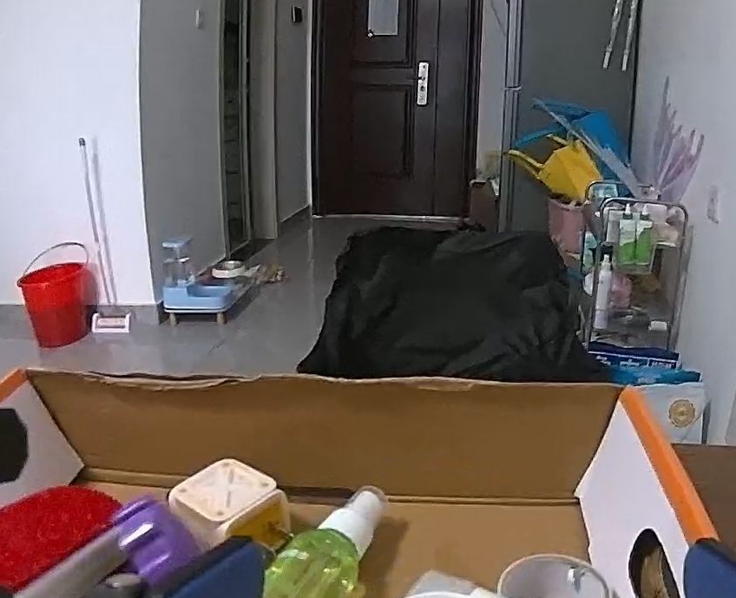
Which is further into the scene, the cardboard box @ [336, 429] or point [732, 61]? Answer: Point [732, 61]
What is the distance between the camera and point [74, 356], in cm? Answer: 239.6 cm
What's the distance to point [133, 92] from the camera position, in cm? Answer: 236.9 cm
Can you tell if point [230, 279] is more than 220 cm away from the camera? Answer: Yep
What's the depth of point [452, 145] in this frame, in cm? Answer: 429.8 cm
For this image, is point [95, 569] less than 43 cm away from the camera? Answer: Yep
